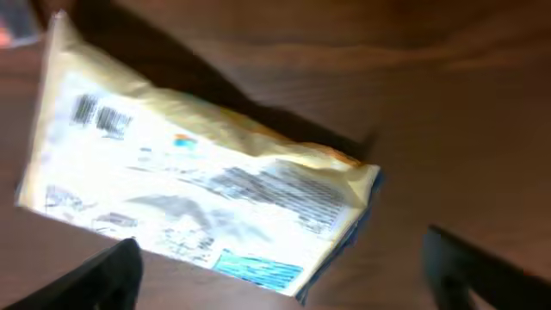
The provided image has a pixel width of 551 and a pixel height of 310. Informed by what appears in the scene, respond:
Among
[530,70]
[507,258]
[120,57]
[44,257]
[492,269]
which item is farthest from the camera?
[507,258]

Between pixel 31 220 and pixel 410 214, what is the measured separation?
299 mm

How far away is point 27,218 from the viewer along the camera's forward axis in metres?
0.208

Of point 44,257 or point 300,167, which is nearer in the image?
point 300,167

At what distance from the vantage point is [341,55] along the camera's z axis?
176mm

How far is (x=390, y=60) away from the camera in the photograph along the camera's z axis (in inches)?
7.09

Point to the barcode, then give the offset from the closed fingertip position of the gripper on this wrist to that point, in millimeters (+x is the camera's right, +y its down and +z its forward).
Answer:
(99,116), offset (-91, -54, 50)

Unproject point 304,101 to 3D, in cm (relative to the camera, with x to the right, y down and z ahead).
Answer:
(2.1, -3.5, 18.7)

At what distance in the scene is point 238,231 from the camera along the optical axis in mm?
185

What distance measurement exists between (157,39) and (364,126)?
14.5cm

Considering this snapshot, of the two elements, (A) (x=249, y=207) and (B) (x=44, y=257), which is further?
(B) (x=44, y=257)

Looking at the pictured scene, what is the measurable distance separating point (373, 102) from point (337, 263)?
14.8 centimetres

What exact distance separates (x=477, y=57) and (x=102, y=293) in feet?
0.769

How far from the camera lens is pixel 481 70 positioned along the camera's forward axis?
187 millimetres

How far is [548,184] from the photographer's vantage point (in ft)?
0.760

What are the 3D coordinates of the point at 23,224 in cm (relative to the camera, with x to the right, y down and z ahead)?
(-19.0, 5.4, 21.0)

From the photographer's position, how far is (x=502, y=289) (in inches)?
2.45

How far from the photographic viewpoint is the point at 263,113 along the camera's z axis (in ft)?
0.618
